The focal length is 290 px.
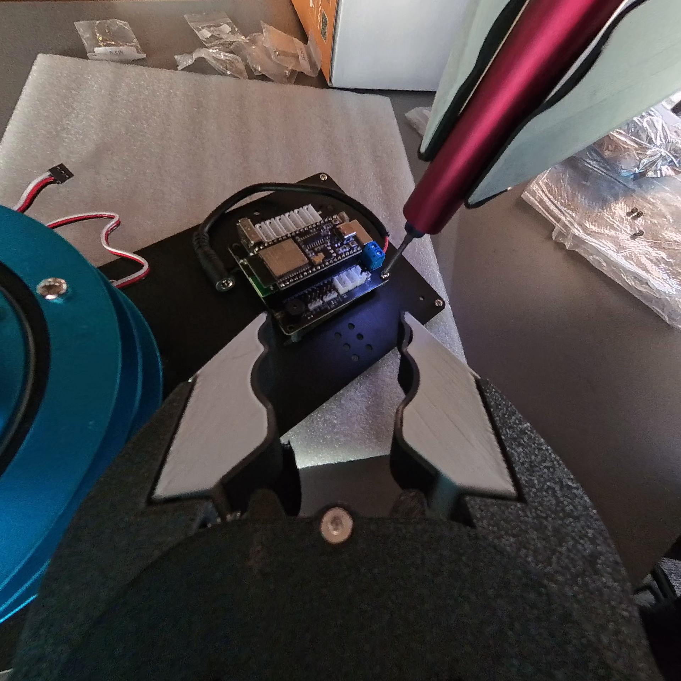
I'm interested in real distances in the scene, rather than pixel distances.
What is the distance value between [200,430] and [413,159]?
272 mm

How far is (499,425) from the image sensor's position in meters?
0.08

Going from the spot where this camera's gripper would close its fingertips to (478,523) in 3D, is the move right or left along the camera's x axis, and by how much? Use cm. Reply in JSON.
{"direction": "right", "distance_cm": 2.7}

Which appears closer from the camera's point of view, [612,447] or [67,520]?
[67,520]

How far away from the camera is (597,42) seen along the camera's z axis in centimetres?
7.2

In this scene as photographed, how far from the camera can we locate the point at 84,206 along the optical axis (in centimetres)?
17.5

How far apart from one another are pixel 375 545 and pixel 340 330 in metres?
0.12

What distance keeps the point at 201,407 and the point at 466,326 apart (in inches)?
6.74

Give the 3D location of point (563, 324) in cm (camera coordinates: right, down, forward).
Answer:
(16.3, -1.2, 21.0)

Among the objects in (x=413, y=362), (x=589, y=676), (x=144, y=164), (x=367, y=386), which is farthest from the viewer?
(x=144, y=164)

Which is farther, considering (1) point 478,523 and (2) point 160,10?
(2) point 160,10

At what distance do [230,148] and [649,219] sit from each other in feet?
1.26

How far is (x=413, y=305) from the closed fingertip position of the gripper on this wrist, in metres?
0.05

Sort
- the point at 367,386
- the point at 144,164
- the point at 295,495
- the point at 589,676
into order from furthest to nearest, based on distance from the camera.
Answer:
the point at 144,164 → the point at 367,386 → the point at 295,495 → the point at 589,676

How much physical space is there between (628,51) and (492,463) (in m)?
0.10

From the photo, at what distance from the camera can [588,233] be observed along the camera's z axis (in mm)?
249

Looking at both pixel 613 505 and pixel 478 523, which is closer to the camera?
pixel 478 523

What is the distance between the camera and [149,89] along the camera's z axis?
0.22 metres

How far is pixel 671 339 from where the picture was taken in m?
0.22

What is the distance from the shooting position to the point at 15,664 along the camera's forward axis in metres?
0.04

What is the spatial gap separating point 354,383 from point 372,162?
0.19 m

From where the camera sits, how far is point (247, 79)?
248 millimetres

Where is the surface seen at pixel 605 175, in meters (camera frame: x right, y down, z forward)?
(0.267, -0.166, 0.288)

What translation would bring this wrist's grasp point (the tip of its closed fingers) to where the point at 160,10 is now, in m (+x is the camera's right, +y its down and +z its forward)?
(-0.170, -0.297, 0.117)

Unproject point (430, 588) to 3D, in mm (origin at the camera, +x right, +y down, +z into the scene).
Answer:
(14, 38, 44)

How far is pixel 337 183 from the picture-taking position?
0.22 metres

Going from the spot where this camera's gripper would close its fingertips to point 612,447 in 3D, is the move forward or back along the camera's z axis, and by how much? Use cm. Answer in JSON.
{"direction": "forward", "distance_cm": 2.7}
